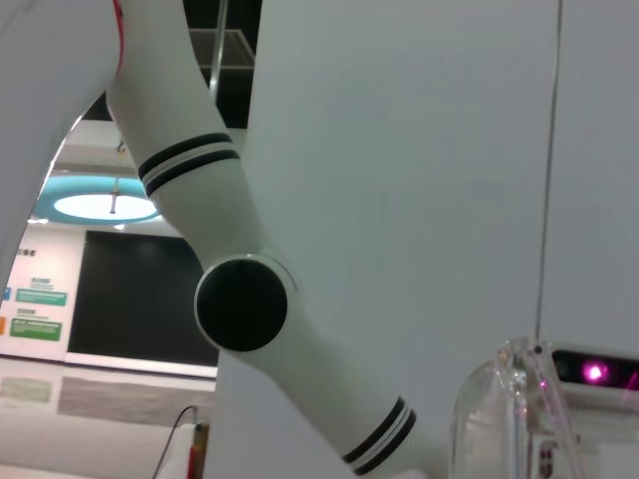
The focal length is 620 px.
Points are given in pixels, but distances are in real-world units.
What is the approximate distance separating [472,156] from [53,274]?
14.221 feet

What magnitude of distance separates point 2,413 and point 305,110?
3.655m

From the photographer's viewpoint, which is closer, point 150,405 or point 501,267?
point 501,267

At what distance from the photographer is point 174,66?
397 mm

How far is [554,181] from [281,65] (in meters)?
0.345

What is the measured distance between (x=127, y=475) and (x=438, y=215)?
9.495ft

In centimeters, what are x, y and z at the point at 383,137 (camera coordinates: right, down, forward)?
(7.4, -11.8, 72.4)

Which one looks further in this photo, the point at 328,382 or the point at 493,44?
the point at 493,44

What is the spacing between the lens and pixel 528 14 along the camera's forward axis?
2.319ft

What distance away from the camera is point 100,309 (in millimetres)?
4424

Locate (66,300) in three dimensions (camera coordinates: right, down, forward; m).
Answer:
(-1.775, 0.432, 4.454)

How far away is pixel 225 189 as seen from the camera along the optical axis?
0.399m

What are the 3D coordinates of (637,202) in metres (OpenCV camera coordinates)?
(0.335, -0.039, 0.660)

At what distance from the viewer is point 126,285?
14.478 feet

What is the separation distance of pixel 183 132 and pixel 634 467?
0.549 meters

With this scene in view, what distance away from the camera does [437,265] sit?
2.283 ft

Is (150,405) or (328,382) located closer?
(328,382)

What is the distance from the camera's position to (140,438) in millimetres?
3495

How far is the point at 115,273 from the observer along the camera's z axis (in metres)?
4.443

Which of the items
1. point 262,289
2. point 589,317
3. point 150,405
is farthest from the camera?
point 150,405

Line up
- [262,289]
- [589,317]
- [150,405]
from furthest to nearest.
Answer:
[150,405] → [589,317] → [262,289]

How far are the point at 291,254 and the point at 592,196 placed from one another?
1.103ft

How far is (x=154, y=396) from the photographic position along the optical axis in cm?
408.2
